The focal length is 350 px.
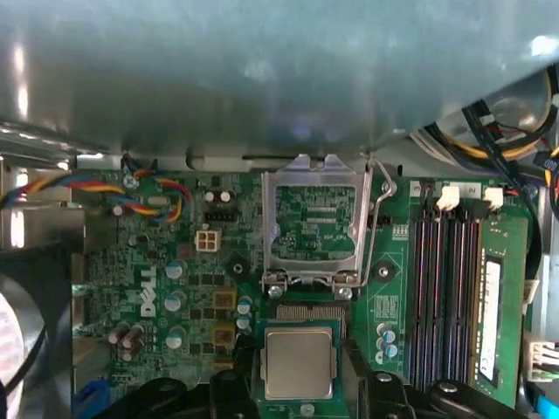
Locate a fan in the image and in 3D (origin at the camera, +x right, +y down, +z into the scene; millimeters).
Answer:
(18, 340), at (-87, 43, 114)

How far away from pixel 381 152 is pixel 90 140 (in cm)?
13.9

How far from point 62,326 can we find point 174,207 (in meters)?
0.072

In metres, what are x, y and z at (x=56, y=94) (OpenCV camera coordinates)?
(-0.050, -0.027, 0.077)

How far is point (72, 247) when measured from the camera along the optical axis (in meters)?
0.147

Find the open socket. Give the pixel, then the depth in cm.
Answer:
(311, 312), 16.9 cm

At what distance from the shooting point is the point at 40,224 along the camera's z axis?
14.6 cm

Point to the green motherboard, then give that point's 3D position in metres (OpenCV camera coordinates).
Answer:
[157, 287], at (-0.063, 0.038, 0.178)

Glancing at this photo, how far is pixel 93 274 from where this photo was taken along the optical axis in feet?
0.583

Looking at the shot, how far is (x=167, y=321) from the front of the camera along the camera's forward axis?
179 mm

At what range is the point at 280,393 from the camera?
0.149 m

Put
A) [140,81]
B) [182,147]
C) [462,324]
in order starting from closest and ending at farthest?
[140,81]
[182,147]
[462,324]

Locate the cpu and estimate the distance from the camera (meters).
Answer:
[300,363], 0.147 meters

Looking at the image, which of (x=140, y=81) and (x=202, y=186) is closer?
(x=140, y=81)

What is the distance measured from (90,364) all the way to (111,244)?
0.056 meters

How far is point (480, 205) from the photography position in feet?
0.510

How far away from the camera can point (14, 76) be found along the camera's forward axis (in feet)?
0.215

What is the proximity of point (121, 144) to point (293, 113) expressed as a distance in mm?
93

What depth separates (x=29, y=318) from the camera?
0.116m

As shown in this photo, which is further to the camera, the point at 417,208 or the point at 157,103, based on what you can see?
the point at 417,208

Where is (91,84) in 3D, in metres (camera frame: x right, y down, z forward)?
(-0.038, -0.026, 0.069)
